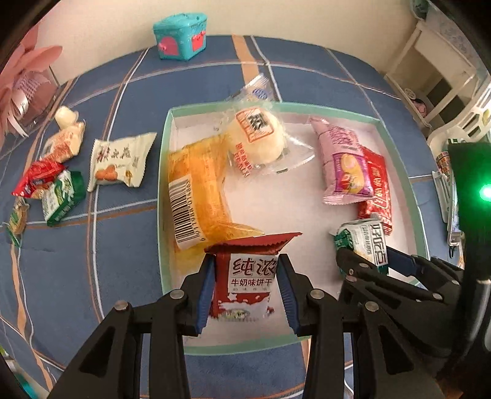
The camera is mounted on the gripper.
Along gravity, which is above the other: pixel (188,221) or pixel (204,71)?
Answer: Pixel (188,221).
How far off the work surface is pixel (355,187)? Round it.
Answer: About 3 cm.
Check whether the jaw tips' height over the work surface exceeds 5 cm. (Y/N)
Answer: N.
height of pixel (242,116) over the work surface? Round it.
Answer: About 5 cm.
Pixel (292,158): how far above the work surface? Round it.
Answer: About 3 cm.
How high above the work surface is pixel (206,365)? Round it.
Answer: About 0 cm.
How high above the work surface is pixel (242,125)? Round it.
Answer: About 4 cm.
